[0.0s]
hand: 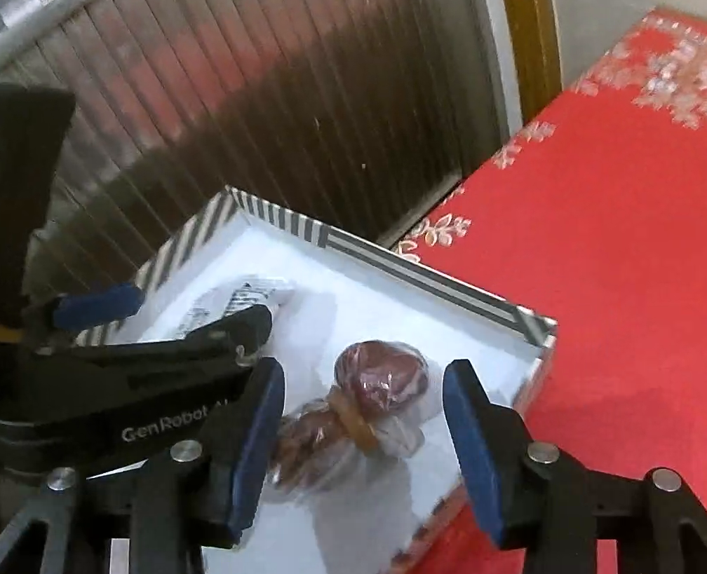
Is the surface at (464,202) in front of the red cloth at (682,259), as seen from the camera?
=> no
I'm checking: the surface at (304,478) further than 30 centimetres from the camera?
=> no
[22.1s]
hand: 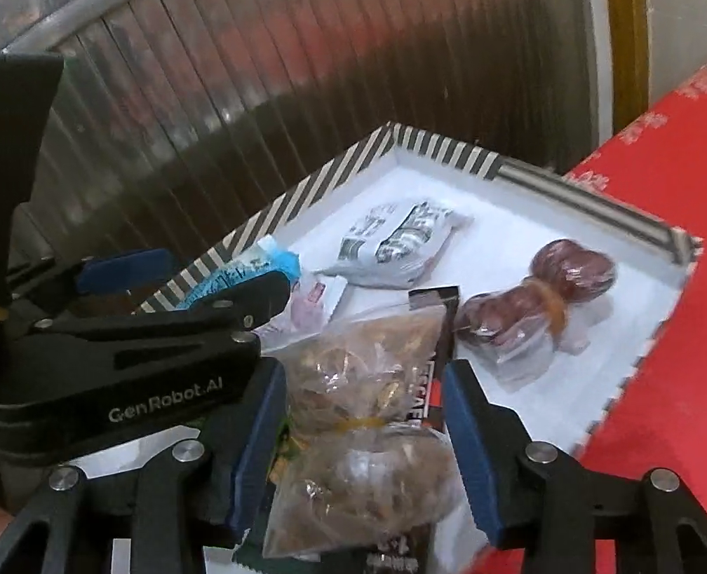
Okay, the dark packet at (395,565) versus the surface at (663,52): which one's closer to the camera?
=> the dark packet at (395,565)
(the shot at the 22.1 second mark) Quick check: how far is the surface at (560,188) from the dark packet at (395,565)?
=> 19.2 centimetres
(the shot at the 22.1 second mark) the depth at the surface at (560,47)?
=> 46.1 centimetres
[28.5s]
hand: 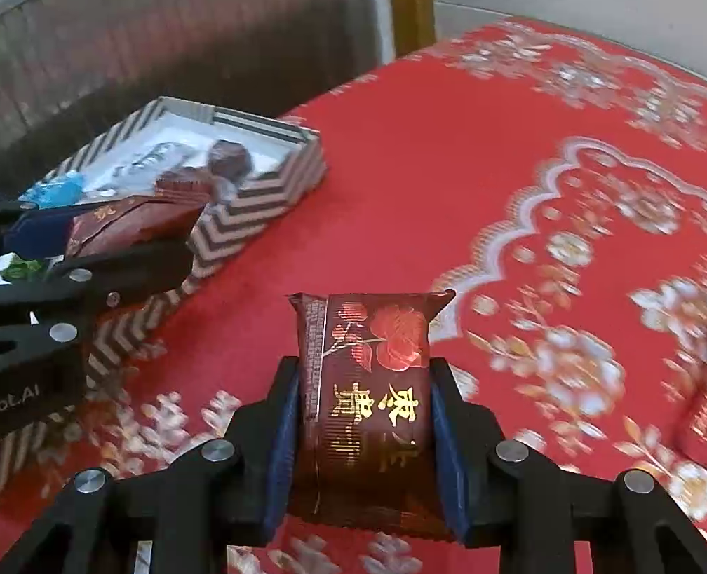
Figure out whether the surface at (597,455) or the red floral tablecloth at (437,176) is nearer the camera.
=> the surface at (597,455)
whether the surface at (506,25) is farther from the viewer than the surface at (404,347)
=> yes
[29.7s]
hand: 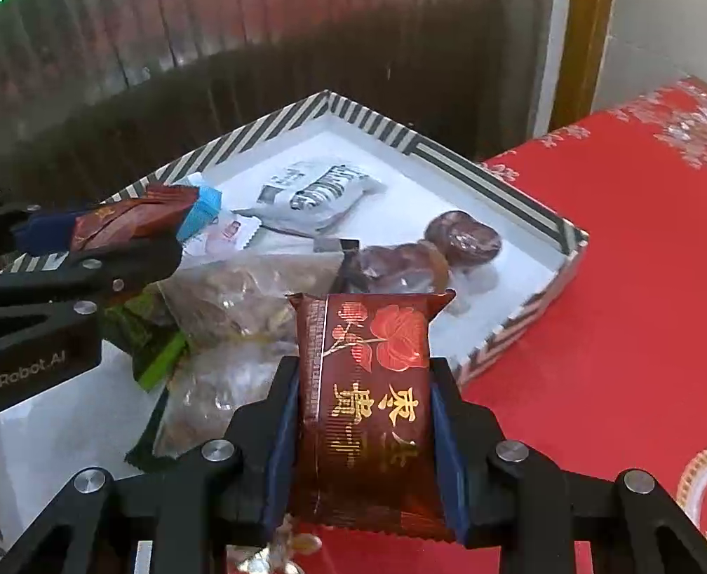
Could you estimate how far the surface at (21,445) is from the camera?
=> 18.0 centimetres
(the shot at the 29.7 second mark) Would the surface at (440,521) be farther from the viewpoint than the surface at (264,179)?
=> no
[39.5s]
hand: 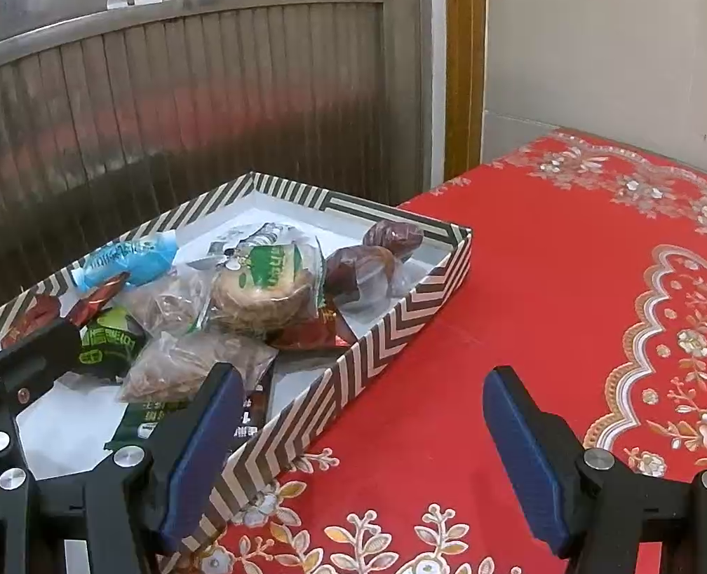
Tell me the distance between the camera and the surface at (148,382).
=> 18.2 centimetres
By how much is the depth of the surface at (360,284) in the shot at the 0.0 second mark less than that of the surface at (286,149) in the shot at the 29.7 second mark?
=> 9.1 centimetres
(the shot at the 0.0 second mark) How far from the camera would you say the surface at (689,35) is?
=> 28.8 centimetres
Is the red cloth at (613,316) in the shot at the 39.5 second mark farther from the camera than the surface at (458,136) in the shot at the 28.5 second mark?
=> no
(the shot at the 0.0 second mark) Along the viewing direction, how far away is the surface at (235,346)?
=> 15.4 centimetres
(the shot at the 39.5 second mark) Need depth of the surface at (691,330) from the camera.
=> 23.3 centimetres
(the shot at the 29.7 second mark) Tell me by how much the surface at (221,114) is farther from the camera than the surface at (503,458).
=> 28.7 centimetres
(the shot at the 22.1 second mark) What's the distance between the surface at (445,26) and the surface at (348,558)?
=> 43.9 centimetres
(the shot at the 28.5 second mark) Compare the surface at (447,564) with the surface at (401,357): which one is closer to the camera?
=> the surface at (401,357)
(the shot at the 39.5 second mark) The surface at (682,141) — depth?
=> 50.5 centimetres
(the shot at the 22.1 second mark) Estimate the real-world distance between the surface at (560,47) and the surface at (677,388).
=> 49.9 centimetres
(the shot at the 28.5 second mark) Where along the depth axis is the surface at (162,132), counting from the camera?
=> 38.9 centimetres
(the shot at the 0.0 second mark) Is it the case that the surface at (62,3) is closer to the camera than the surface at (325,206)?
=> yes
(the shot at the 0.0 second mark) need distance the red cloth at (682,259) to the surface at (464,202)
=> 12.9 centimetres
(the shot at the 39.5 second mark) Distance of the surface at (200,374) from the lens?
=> 18.6 centimetres
